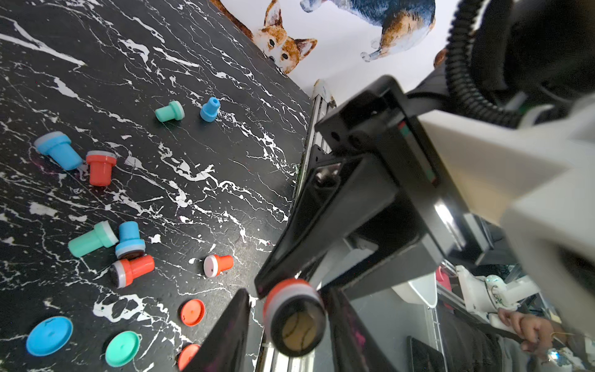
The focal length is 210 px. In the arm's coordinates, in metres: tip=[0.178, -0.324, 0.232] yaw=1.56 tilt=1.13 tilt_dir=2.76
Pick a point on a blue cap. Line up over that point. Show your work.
Blue cap: pixel (209, 110)
Going straight down, the gripper lands at: (291, 299)
Gap right in the picture ≈ -0.025 m
Gap up in the picture ≈ 0.268 m
Picture right, in the arm's axes = (cos(yaw), sin(yaw)) = (cos(1.56), sin(1.56)) = (0.011, 1.000)
Picture up, in the arm's axes = (-sin(yaw), cos(yaw)) = (-1.000, 0.011)
Move = gap right × picture right + gap up × picture up = -0.025 × (0.011, 1.000) + 0.268 × (-1.000, 0.011) = (-0.268, -0.022) m
Target = tip + move = (0.178, -0.324) + (-0.268, -0.022) = (-0.090, -0.346) m
Distance to move = √((-0.268)² + (-0.022)²) = 0.269 m
Lined up to begin with (within 0.02 m)? 0.269 ≥ 0.02, so no
